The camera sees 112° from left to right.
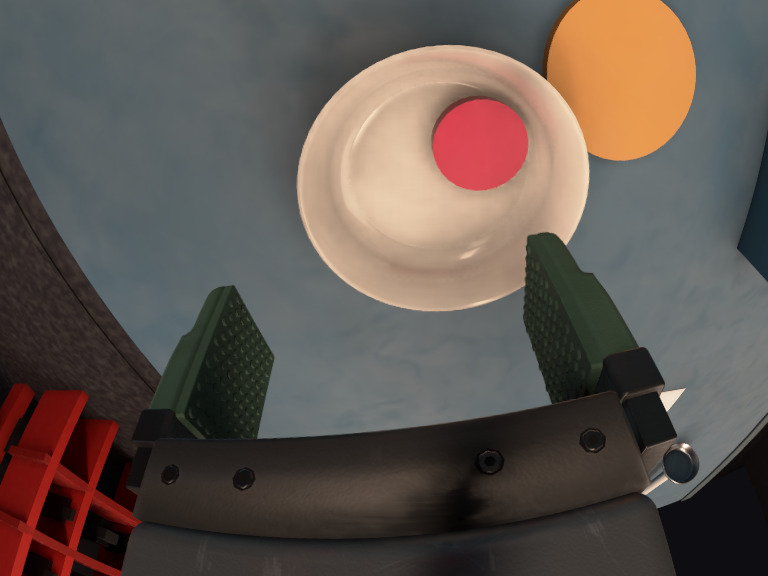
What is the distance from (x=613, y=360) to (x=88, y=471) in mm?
2545

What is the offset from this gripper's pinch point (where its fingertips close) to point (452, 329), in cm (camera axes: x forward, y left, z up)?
(12.6, -4.5, -2.2)

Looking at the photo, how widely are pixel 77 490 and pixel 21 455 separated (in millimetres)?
381

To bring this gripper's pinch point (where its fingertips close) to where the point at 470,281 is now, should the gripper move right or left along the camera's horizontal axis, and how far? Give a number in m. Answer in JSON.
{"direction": "right", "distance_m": 0.044}

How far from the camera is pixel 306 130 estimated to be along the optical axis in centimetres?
17.2

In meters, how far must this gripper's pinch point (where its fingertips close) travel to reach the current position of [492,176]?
0.09

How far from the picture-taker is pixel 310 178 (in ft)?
0.51

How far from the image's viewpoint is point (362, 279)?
7.46 inches

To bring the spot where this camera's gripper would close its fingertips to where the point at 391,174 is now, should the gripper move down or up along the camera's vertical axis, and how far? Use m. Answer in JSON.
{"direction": "up", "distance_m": 0.059}

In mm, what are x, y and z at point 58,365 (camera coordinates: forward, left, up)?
(1583, 1759, -419)

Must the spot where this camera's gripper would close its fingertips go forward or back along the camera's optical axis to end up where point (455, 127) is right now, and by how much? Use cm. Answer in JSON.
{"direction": "forward", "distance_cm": 2.6}

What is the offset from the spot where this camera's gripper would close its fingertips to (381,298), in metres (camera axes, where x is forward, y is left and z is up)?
(0.061, 0.002, 0.000)

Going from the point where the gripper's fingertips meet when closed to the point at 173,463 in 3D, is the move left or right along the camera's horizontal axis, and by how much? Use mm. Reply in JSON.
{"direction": "left", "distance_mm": 43}

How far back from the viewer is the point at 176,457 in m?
0.07

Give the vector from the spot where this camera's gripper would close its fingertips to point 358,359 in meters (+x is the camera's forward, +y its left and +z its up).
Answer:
(0.145, 0.019, -0.046)

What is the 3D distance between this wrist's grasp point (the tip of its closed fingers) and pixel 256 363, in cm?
5.0

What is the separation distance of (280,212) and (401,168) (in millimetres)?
69

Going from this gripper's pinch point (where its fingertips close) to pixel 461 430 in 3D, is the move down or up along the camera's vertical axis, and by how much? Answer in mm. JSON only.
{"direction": "down", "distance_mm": 19}

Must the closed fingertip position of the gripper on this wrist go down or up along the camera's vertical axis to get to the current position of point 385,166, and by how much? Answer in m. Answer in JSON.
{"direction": "up", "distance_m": 0.062}

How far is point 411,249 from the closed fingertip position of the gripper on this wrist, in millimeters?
81
